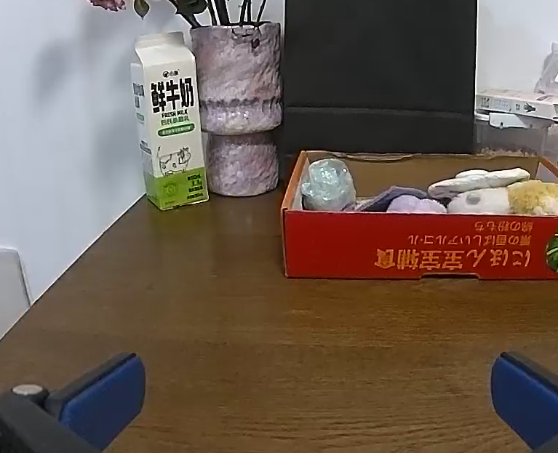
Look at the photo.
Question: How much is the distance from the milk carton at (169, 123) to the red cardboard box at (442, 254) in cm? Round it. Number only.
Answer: 39

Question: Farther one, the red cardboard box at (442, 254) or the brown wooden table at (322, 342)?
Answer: red cardboard box

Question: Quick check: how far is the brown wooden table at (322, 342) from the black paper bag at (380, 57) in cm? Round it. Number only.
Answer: 41

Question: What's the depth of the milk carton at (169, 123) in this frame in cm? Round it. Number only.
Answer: 70

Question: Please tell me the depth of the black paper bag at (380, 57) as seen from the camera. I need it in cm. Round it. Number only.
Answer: 67

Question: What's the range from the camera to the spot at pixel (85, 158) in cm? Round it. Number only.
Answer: 92

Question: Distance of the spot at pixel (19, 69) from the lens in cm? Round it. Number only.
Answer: 87

